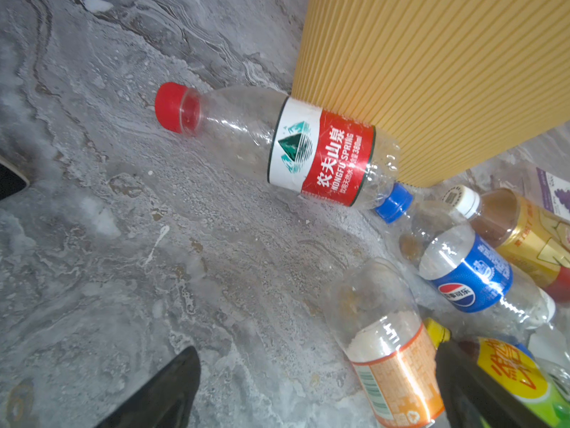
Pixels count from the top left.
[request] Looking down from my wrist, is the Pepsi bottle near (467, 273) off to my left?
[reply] no
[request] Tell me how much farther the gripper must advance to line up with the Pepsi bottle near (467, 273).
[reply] Still 85 millimetres.
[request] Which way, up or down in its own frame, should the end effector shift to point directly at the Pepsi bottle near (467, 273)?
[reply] You'd move down.
